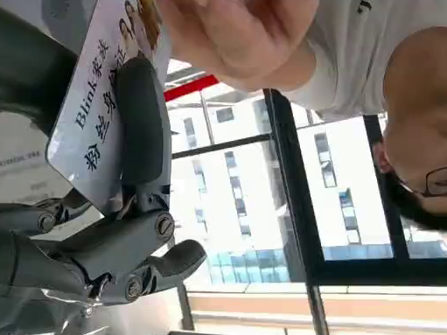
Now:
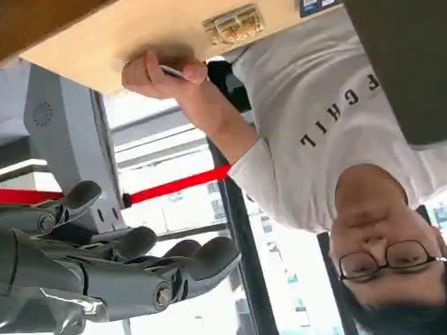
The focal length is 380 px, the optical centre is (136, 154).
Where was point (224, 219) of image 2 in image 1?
[268, 131]
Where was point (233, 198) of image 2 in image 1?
[280, 106]
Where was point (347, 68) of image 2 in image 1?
out of view
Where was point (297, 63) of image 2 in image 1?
out of view
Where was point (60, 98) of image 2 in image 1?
out of view
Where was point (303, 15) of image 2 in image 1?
out of view
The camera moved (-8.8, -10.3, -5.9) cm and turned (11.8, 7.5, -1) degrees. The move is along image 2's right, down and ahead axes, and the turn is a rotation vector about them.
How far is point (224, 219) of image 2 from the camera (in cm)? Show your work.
In image 1: (268, 131)
Lens distortion: small
Corrected for the turn = (268, 131) rotated by (-11.8, -7.5, 1) degrees = (215, 211)
Parallax in x = 215 - 224 = -9 px, too small to triangulate
Depth ≈ 366.6 cm
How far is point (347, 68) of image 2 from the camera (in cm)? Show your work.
In image 1: out of view, so can't triangulate
Depth ≈ 79.7 cm
